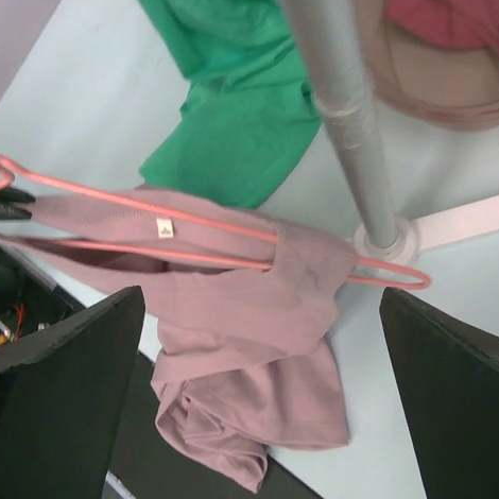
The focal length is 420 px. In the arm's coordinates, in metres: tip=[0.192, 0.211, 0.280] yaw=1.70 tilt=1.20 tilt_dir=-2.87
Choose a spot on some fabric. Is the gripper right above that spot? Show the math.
Fabric: at (250, 124)
Where the gripper would land: (362, 339)
Error right in the image: about -0.093 m
Error up in the image: about 0.216 m
Image right, in the arm's axes = (cos(yaw), sin(yaw)) = (cos(1.70), sin(1.70)) = (-0.129, 0.992)
Image up, in the arm's axes = (-sin(yaw), cos(yaw)) = (-0.992, -0.129)
Move = error right * image right + error up * image up = -0.093 * (-0.129, 0.992) + 0.216 * (-0.992, -0.129) = (-0.202, -0.120) m
New position = tip + move = (0.192, 0.211) + (-0.202, -0.120) = (-0.010, 0.091) m
Distance to move = sqrt((-0.202)^2 + (-0.120)^2) = 0.235 m
Lined up (within 0.02 m)? 0.235 >= 0.02, so no
